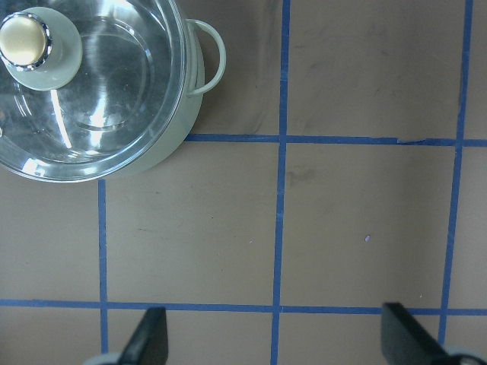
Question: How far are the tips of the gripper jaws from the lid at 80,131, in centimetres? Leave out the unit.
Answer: 31.9

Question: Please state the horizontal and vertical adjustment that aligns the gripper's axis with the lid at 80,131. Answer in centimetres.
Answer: 19.4 left; 9.4 up

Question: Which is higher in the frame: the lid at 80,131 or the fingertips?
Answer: the lid at 80,131

